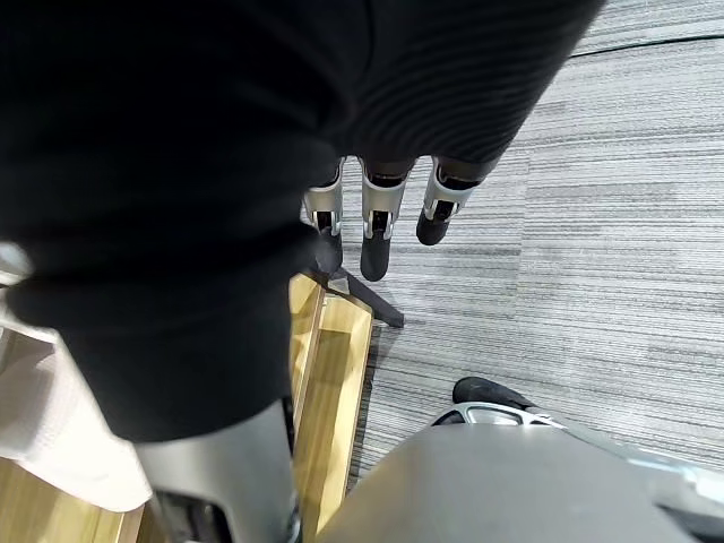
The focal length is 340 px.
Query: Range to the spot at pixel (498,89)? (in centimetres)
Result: 6.1
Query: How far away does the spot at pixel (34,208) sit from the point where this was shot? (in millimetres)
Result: 38
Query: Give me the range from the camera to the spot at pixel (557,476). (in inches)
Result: 4.2
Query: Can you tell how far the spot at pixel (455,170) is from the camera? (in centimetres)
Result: 10.2
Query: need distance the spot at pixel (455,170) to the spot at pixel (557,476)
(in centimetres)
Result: 10.2
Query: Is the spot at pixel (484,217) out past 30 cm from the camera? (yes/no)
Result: Yes
